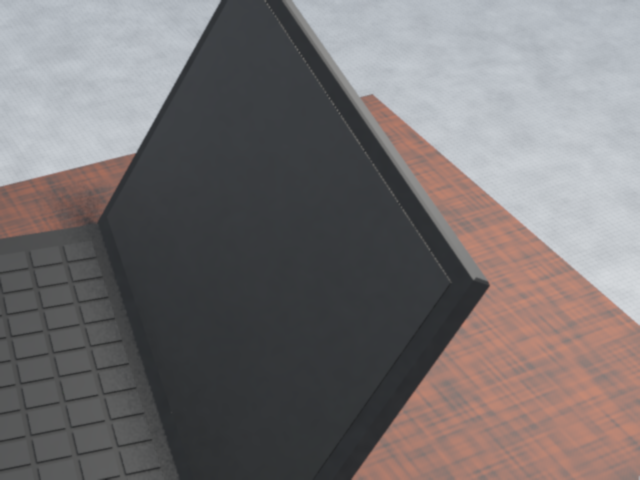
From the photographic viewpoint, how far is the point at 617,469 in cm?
62.2

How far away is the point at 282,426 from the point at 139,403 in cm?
12.3

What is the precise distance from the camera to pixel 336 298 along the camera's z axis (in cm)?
52.7

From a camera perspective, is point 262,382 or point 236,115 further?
point 236,115

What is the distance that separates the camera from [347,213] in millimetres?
538

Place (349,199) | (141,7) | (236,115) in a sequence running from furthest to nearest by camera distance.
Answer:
(141,7)
(236,115)
(349,199)

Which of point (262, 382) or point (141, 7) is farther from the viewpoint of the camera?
point (141, 7)

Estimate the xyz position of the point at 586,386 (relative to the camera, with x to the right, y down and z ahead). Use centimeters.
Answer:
(13.9, 7.6, 67.0)

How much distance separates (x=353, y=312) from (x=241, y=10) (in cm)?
22.7

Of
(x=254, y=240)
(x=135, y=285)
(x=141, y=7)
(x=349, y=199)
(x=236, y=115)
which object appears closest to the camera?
(x=349, y=199)

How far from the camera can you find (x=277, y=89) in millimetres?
619

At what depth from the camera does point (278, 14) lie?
64.1cm

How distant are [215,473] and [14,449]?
0.104 m

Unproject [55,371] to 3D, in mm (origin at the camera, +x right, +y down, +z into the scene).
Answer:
(-134, 66, 651)

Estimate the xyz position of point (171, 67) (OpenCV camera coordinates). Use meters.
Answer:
(-0.255, -0.297, 2.216)

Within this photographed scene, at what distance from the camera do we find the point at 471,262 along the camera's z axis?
1.540 ft

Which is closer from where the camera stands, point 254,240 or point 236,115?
point 254,240

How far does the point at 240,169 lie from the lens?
2.059 feet

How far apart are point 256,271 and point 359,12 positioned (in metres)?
1.881

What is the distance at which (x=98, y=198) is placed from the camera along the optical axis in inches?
31.50

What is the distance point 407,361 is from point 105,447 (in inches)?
7.62

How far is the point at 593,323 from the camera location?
71.3cm

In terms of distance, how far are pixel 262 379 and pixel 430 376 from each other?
143 mm
